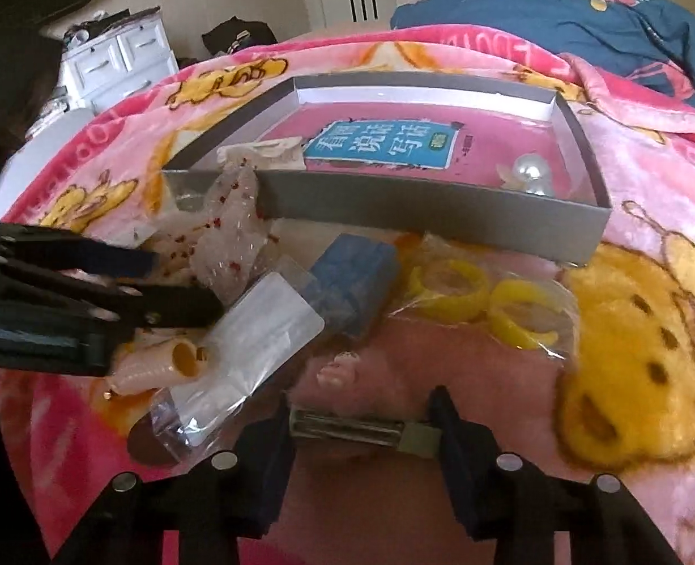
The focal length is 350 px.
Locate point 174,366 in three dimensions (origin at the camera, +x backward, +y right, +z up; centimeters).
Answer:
(-11.1, -6.3, -2.9)

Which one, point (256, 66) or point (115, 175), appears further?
point (256, 66)

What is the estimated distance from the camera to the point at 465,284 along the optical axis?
0.478 feet

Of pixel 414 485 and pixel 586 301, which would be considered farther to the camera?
pixel 586 301

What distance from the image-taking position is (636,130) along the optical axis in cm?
27.2

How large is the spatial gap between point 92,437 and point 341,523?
13.5 cm

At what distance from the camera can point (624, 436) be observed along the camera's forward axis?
94 mm

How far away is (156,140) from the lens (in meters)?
0.40

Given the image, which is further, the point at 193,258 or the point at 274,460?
the point at 193,258

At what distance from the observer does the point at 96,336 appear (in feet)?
0.27

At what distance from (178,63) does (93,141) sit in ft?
4.45

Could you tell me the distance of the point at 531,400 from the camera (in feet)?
0.38

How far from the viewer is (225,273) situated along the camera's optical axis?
0.14 meters

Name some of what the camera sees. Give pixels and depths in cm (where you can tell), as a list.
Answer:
- peach spiral hair tie (166, 367)
- metal hair clip (353, 428): 9.4 cm
- blue quilt (568, 10)
- blue box (353, 282): 13.9 cm
- bagged white card (262, 327): 12.6 cm
- small pink charm (339, 370): 10.2 cm

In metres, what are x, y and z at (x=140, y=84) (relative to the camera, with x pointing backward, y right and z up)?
(-1.141, -0.910, 0.882)

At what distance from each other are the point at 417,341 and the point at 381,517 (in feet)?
0.24

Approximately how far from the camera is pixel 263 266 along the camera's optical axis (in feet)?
0.47

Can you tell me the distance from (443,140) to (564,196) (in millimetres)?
110
